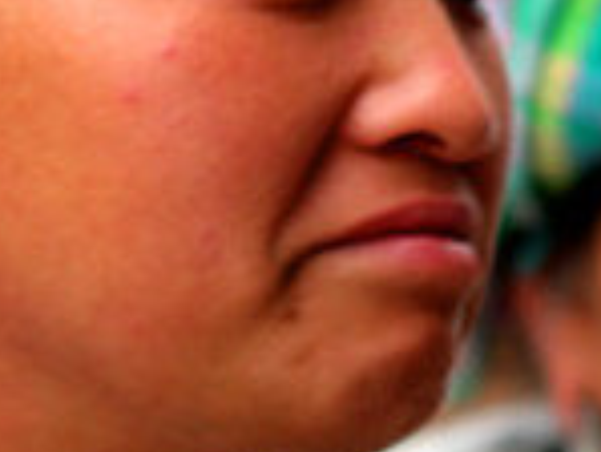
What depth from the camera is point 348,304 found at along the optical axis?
189 centimetres

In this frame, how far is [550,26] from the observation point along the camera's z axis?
112 inches

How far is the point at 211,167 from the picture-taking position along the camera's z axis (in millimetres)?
1848

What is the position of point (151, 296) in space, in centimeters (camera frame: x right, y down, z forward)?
(-8, 4, 186)

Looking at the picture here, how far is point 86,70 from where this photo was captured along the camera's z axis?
1.85m

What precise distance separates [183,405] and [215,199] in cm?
12

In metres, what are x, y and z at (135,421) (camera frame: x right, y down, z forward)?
(-0.10, 0.11, 1.92)

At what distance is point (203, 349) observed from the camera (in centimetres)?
187

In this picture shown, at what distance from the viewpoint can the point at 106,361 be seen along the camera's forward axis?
189cm

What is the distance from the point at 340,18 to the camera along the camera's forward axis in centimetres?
189

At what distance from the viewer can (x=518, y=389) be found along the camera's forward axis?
351cm

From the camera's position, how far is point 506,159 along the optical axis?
6.62 feet

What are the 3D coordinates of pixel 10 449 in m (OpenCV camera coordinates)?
(-0.17, 0.13, 1.96)
